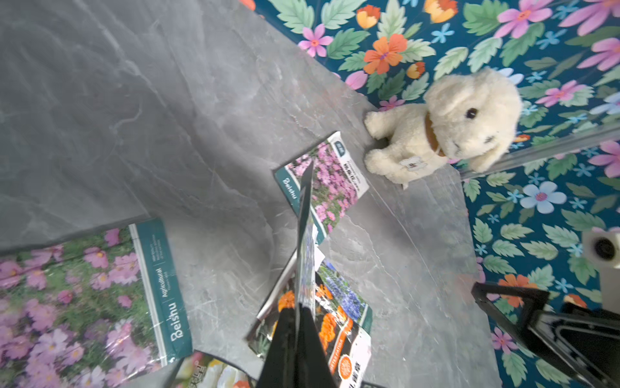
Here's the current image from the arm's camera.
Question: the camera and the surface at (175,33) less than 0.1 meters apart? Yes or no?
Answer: no

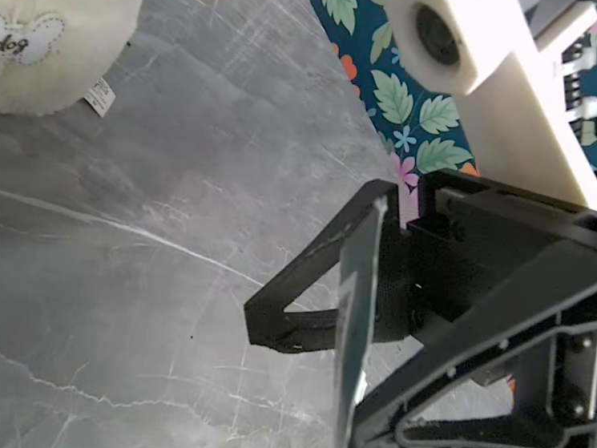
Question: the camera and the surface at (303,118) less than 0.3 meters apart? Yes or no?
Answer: no

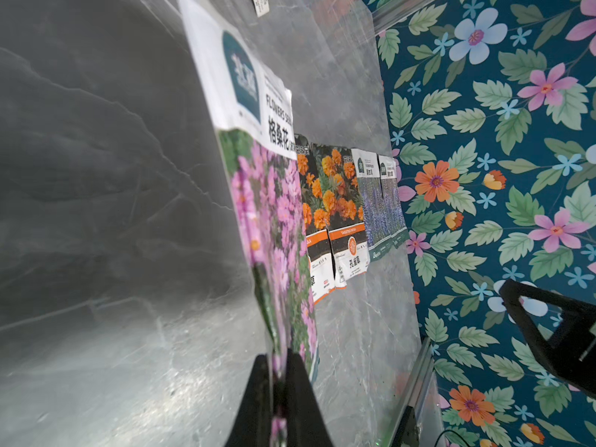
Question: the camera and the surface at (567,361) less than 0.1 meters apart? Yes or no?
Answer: no

